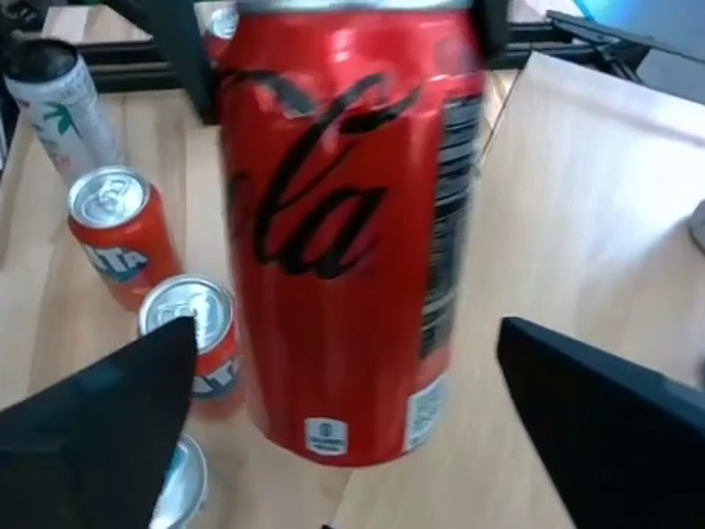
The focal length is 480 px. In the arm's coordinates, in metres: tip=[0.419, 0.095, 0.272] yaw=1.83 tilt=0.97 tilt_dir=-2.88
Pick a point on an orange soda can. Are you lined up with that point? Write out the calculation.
Orange soda can: at (188, 294)
Going straight down, the gripper lands at: (361, 341)
Error right in the image ~ -0.087 m
Error up in the image ~ 0.101 m
Image right, in the arm's axes = (cos(yaw), sin(yaw)) = (cos(1.83), sin(1.83)) = (-0.256, 0.967)
Image up, in the arm's axes = (-sin(yaw), cos(yaw)) = (-0.967, -0.256)
Move = error right * image right + error up * image up = -0.087 * (-0.256, 0.967) + 0.101 * (-0.967, -0.256) = (-0.075, -0.110) m
New position = tip + move = (0.419, 0.095) + (-0.075, -0.110) = (0.344, -0.015) m
Distance to move = sqrt((-0.075)**2 + (-0.110)**2) = 0.133 m
Lined up (within 0.02 m)? 0.133 >= 0.02, so no
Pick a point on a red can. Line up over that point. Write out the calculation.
Red can: at (351, 87)
Going straight down, the gripper lands at: (361, 341)
Error right in the image ~ -0.003 m
Error up in the image ~ 0.031 m
Image right, in the arm's axes = (cos(yaw), sin(yaw)) = (cos(1.83), sin(1.83)) = (-0.256, 0.967)
Image up, in the arm's axes = (-sin(yaw), cos(yaw)) = (-0.967, -0.256)
Move = error right * image right + error up * image up = -0.003 * (-0.256, 0.967) + 0.031 * (-0.967, -0.256) = (-0.029, -0.011) m
New position = tip + move = (0.419, 0.095) + (-0.029, -0.011) = (0.390, 0.084) m
Distance to move = sqrt((-0.029)**2 + (-0.011)**2) = 0.031 m
Lined up already (within 0.02 m)? 0.031 >= 0.02, so no
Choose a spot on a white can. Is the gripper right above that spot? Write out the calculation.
White can: at (47, 78)
Going straight down, the gripper lands at: (361, 341)
Error right in the image ~ -0.205 m
Error up in the image ~ 0.257 m
Image right, in the arm's axes = (cos(yaw), sin(yaw)) = (cos(1.83), sin(1.83)) = (-0.256, 0.967)
Image up, in the arm's axes = (-sin(yaw), cos(yaw)) = (-0.967, -0.256)
Move = error right * image right + error up * image up = -0.205 * (-0.256, 0.967) + 0.257 * (-0.967, -0.256) = (-0.196, -0.264) m
New position = tip + move = (0.419, 0.095) + (-0.196, -0.264) = (0.223, -0.169) m
Distance to move = sqrt((-0.196)**2 + (-0.264)**2) = 0.329 m
Lined up (within 0.02 m)? 0.329 >= 0.02, so no
